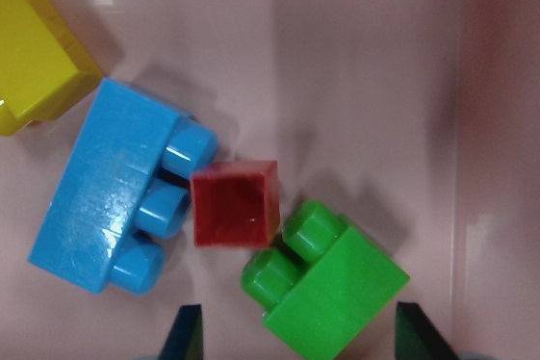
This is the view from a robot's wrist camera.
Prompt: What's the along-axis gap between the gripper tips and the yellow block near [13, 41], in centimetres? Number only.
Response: 5.4

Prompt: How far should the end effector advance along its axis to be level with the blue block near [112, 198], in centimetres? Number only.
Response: 4.8

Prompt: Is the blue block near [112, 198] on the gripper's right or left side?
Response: left

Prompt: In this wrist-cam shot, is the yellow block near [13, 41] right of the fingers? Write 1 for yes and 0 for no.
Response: 0

